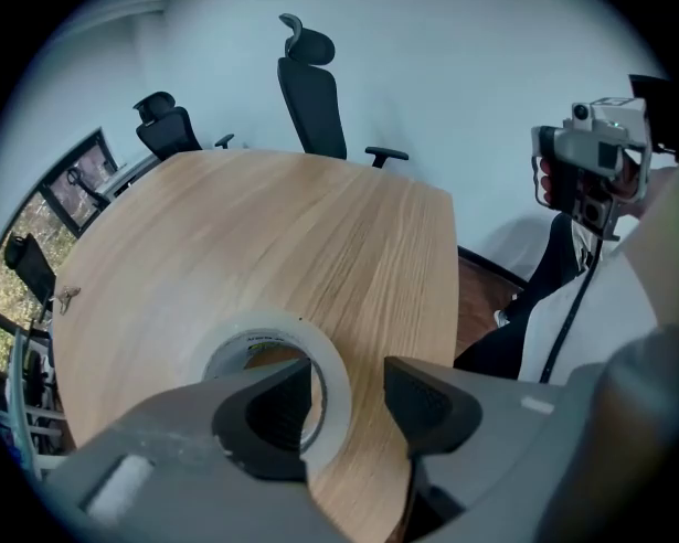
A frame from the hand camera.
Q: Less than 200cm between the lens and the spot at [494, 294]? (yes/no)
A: yes
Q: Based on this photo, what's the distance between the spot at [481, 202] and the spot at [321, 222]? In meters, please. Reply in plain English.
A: The distance of the spot at [481, 202] from the spot at [321, 222] is about 1.268m.
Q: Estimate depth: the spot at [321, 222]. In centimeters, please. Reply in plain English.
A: The camera sees the spot at [321, 222] at a depth of 24.1cm.
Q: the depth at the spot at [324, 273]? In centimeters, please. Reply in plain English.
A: The camera sees the spot at [324, 273] at a depth of 19.1cm.
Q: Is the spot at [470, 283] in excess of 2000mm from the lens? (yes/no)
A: no
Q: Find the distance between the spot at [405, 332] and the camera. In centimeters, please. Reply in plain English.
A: The spot at [405, 332] appears at a camera distance of 15.7cm.
